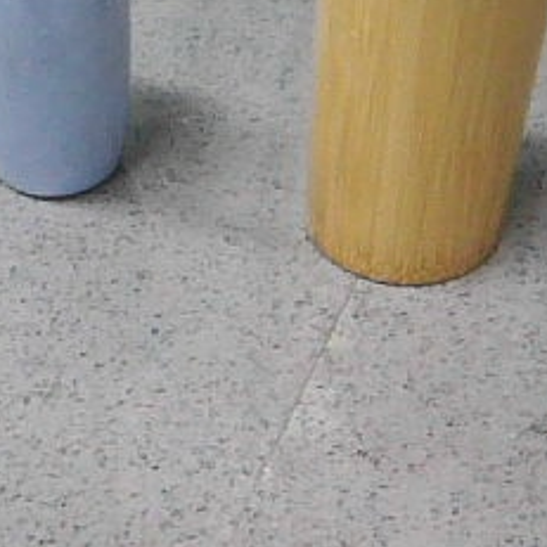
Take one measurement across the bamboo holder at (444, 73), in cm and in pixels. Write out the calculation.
True span ~ 7.5 cm
Opposite edges: (319, 68), (534, 77)
Span in pixels = sqrt((534 - 319)**2 + (77 - 68)**2) = 215 px
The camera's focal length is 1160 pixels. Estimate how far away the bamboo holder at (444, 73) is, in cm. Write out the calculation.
Depth = focal length * true span / span in pixels = 1160 * 7.5 / 215 = 40.5 cm
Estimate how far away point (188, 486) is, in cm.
39.0
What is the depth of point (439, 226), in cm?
43.5
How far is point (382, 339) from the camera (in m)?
0.438
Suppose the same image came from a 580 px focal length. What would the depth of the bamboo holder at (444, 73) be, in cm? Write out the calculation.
Depth = focal length * true span / span in pixels = 580 * 7.5 / 215 = 20.2 cm
